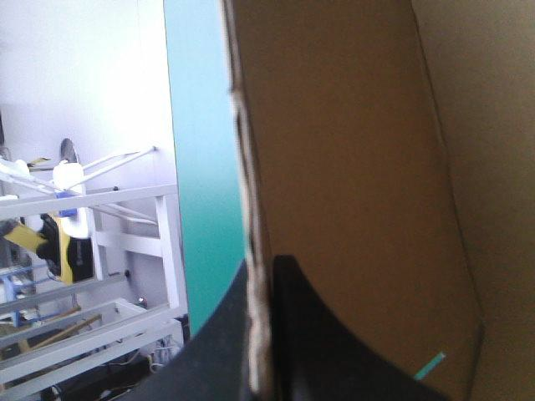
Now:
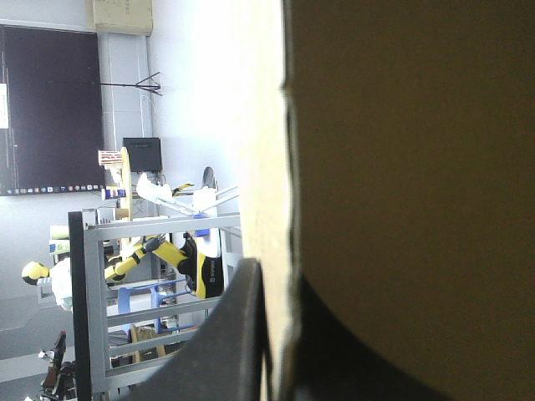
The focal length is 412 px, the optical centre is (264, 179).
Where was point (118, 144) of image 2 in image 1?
out of view
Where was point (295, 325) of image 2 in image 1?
on the gripper
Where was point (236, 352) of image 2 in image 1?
on the gripper
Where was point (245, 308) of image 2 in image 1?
on the gripper
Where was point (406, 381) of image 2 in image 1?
on the gripper
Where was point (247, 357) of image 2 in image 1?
on the gripper
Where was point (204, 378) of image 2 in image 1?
on the gripper
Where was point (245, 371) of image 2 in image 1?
on the gripper
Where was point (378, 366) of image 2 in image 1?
on the gripper
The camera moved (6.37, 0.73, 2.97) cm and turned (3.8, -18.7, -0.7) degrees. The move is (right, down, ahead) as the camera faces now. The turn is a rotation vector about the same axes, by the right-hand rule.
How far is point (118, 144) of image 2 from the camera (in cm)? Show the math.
Same point in image 1: out of view, so can't triangulate
Depth by eye: about 442.1 cm
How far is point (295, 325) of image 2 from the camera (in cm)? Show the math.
Same point in image 1: it moves with the camera, so can't triangulate
Depth by eye: about 8.1 cm
